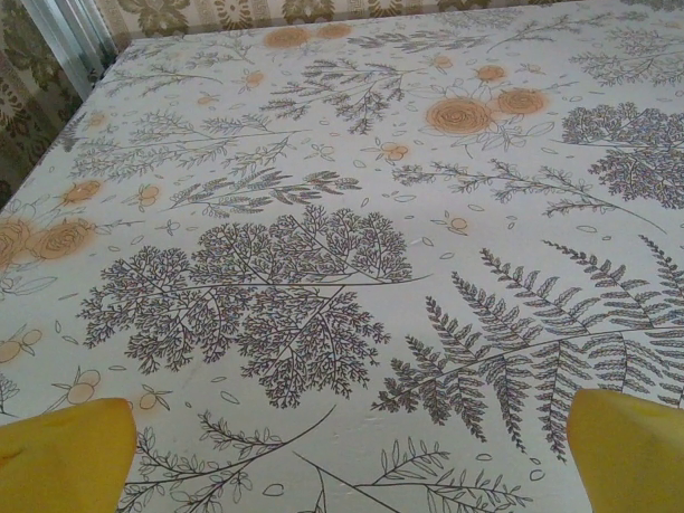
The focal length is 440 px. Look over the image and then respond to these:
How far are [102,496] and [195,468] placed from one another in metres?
0.078

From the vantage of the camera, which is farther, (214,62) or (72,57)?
(72,57)

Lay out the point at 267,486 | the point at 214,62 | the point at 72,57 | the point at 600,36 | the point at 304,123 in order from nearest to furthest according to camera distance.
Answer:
1. the point at 267,486
2. the point at 304,123
3. the point at 600,36
4. the point at 214,62
5. the point at 72,57

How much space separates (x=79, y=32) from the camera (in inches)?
15.77

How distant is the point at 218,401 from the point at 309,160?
0.487ft

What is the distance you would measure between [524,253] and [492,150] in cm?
7.6

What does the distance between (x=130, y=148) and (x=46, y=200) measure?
0.199ft

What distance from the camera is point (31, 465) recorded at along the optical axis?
0.066 meters

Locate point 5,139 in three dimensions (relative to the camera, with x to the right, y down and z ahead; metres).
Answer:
(-0.271, -0.094, 0.346)

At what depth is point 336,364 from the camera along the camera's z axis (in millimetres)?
175

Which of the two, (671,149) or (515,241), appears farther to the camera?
(671,149)

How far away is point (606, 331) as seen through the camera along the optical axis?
0.172 meters

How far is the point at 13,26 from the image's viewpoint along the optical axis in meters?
0.358

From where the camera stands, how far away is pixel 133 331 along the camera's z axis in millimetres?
196

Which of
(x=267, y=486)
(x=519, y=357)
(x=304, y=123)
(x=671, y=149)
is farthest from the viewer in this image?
(x=304, y=123)

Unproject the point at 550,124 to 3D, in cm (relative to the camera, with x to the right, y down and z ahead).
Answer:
(12.4, -7.9, 25.8)

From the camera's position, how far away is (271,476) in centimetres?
15.1

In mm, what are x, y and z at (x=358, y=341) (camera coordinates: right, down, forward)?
(7, 35, 181)

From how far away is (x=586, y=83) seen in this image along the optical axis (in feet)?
0.925

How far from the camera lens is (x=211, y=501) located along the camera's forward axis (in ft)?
0.485

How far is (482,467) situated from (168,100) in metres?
0.315

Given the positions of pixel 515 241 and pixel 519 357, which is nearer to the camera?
pixel 519 357

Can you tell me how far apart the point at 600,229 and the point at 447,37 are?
21.4cm
